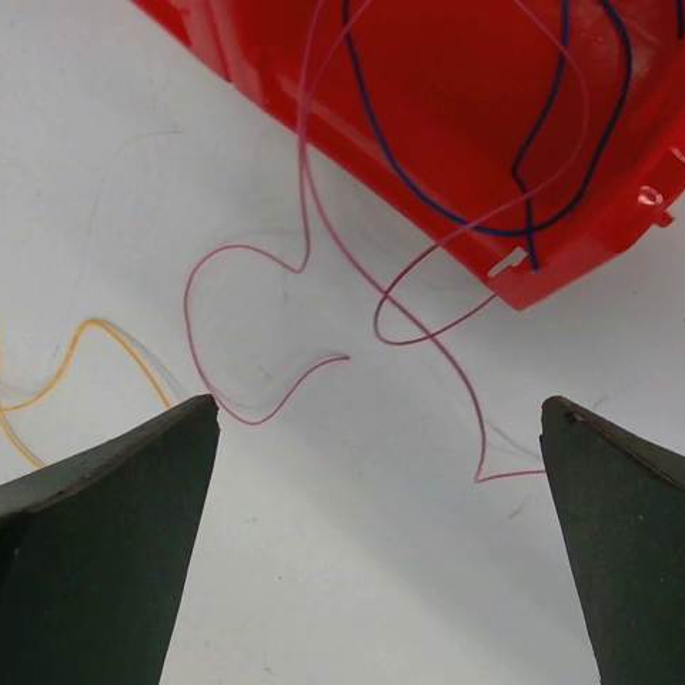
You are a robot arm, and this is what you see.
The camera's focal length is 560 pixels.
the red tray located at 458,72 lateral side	right
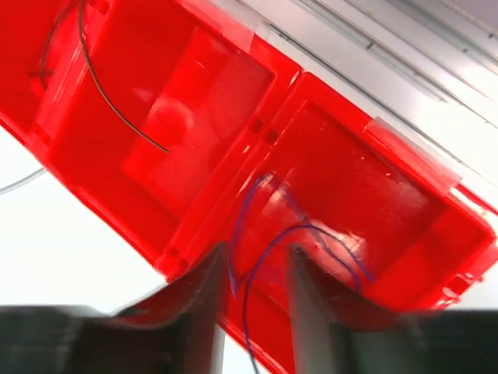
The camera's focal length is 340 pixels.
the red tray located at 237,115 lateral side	left
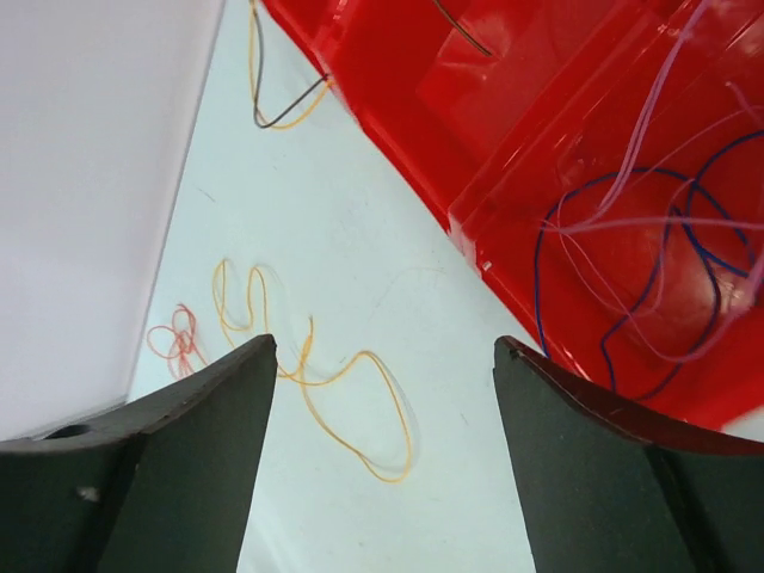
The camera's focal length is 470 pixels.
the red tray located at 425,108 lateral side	right
